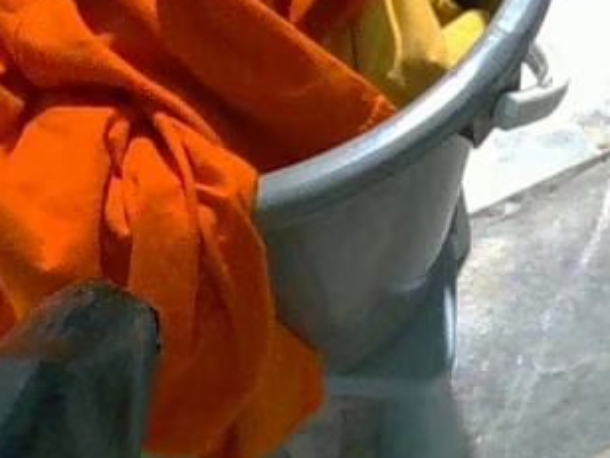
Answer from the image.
Q: What distance separates the spot at (381, 44) from the camera?
A: roughly 35.7 centimetres
Q: If I'm looking through this camera, how far away is the spot at (403, 8)?
A: roughly 35.6 centimetres
Q: Between the spot at (381, 44) and the spot at (94, 227), how far is it?
A: roughly 15.8 centimetres
Q: What distance is the spot at (466, 78) from the camera at?
A: roughly 30.4 centimetres
Q: Is the spot at (94, 227) nearer than 10 centimetres to the camera or not?
A: no
Q: What's the distance to the spot at (401, 56) from the camera position?
A: roughly 35.6 centimetres
